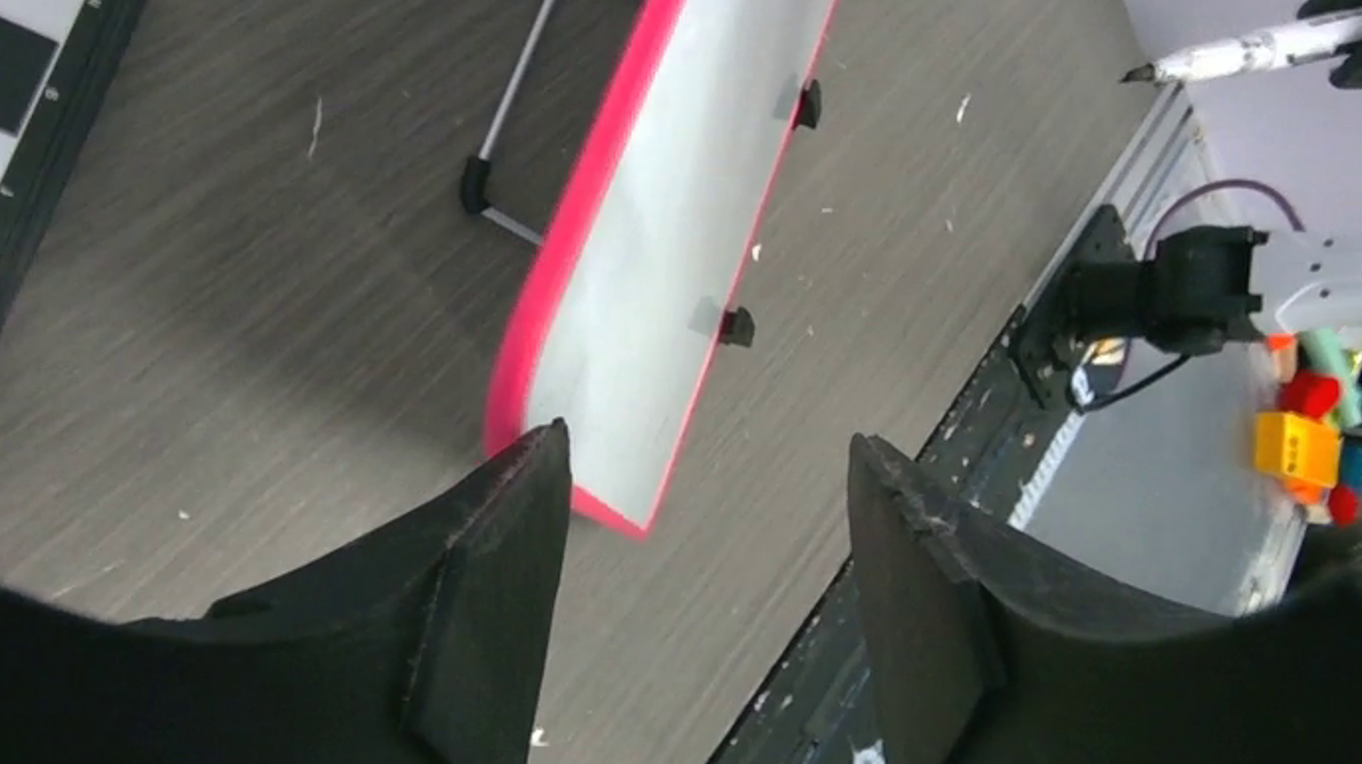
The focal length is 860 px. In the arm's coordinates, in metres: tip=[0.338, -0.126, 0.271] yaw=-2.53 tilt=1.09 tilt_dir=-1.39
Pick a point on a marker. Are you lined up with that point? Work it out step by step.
Marker: pixel (1295, 44)
Going straight down, the gripper lands at: (324, 414)
Gap right in the image ~ 0.128 m
Gap up in the image ~ 0.087 m
Image right, in the arm's axes = (cos(yaw), sin(yaw)) = (cos(-2.53), sin(-2.53)) = (-0.819, -0.574)
Image up, in the arm's axes = (-sin(yaw), cos(yaw)) = (0.574, -0.819)
Move = gap right * image right + gap up * image up = 0.128 * (-0.819, -0.574) + 0.087 * (0.574, -0.819) = (-0.055, -0.145) m
New position = tip + move = (0.338, -0.126) + (-0.055, -0.145) = (0.283, -0.271) m
Distance to move = sqrt((-0.055)**2 + (-0.145)**2) = 0.155 m
Lined up (within 0.02 m)? 0.155 >= 0.02, so no
